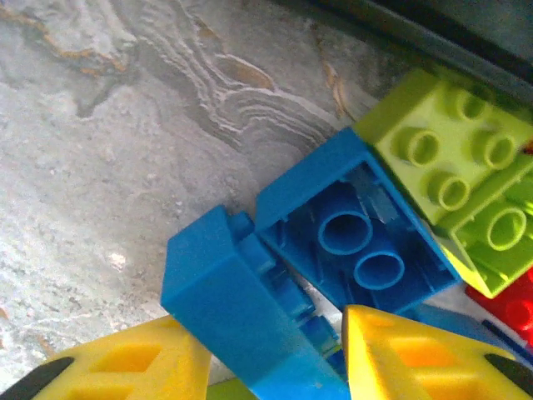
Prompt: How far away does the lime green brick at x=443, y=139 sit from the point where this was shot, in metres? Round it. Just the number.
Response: 0.08

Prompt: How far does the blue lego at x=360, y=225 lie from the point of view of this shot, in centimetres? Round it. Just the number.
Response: 8

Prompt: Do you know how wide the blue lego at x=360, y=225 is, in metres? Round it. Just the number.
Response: 0.03

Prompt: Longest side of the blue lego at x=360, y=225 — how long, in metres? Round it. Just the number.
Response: 0.05

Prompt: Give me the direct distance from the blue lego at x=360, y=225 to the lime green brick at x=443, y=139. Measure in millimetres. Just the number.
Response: 31

